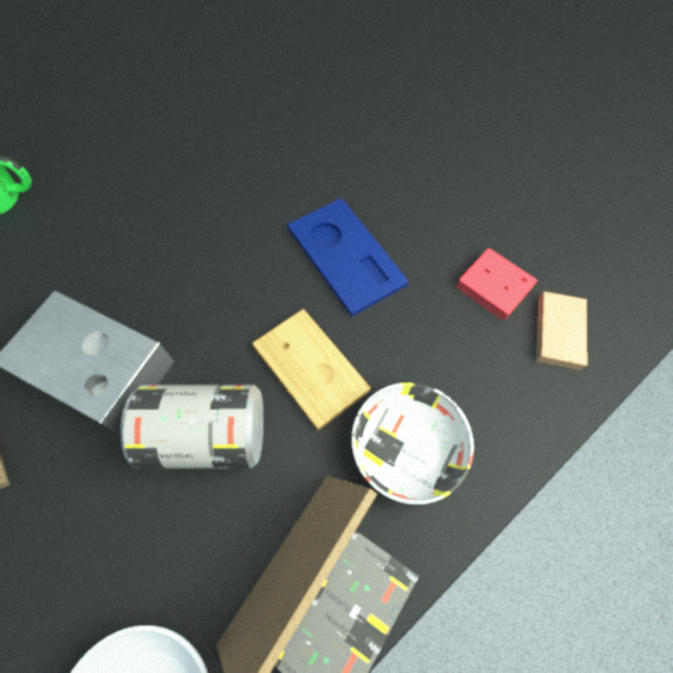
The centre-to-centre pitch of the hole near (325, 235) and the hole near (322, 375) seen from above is 0.18 metres.
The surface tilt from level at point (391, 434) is 0°.
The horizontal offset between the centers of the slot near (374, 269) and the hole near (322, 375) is 0.14 metres.
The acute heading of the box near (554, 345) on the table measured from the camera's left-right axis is 78°.
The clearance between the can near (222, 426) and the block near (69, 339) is 0.01 metres.
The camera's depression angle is 65°.
